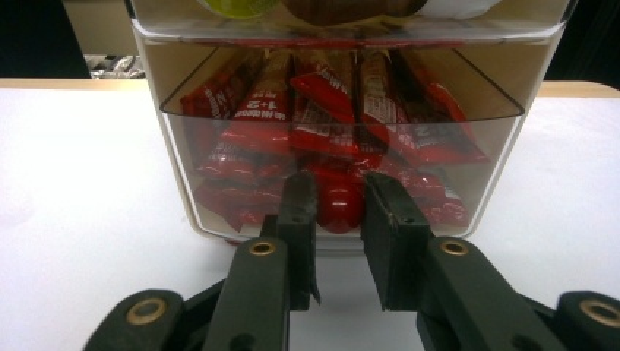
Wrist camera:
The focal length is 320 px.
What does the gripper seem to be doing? It seems to be grasping the red knob to open or close the drawer.
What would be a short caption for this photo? Gripper at a drawer of red packets
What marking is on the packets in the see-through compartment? White printed lettering
Point (402,18) is how far from the camera? Answer in a sentence. The camera sees point (402,18) at a depth of 9.0cm.
How far is the red drawer knob at (339,204) from where the picture was taken? Answer in a sentence. The red drawer knob at (339,204) lies at roughly 8.4cm from the camera.
